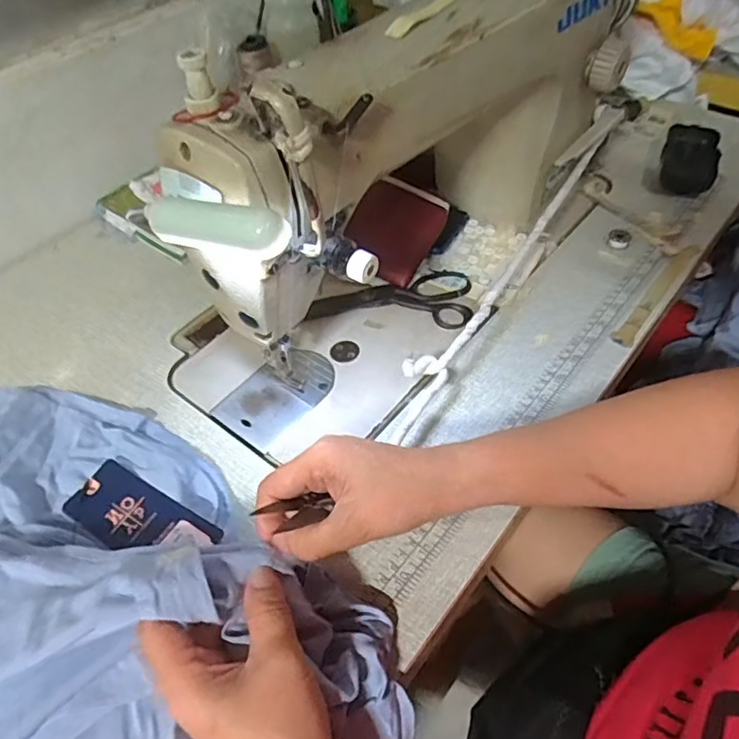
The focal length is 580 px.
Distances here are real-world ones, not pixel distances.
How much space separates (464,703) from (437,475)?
785 mm

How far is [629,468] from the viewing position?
1.131 ft

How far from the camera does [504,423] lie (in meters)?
0.433

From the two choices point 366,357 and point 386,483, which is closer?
point 386,483

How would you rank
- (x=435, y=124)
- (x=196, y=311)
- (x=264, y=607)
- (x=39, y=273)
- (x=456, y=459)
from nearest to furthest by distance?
(x=264, y=607)
(x=456, y=459)
(x=435, y=124)
(x=196, y=311)
(x=39, y=273)

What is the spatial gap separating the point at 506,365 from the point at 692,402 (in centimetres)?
14.5

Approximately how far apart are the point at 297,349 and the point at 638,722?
0.342 m

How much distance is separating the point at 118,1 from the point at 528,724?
76.0 centimetres

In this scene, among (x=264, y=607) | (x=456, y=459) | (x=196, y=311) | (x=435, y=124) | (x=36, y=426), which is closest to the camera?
(x=264, y=607)

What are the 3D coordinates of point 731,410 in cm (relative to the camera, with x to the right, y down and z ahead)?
(21.6, 2.4, 34.9)

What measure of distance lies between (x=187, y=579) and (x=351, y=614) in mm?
99

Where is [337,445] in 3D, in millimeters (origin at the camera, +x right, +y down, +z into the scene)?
(-18, 43, 328)

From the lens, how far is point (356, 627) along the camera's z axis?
1.079ft

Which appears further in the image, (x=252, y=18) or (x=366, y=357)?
(x=252, y=18)

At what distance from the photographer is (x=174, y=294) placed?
0.527 m

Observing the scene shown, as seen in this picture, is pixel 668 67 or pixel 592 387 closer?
pixel 592 387

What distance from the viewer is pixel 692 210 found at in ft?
1.963

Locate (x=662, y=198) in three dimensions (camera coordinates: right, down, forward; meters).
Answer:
(0.308, -0.180, 0.612)

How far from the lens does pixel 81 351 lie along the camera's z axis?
49.9 cm

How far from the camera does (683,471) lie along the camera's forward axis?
348 millimetres

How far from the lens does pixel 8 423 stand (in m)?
0.435

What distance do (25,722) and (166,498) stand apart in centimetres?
14.1

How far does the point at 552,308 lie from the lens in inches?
20.17
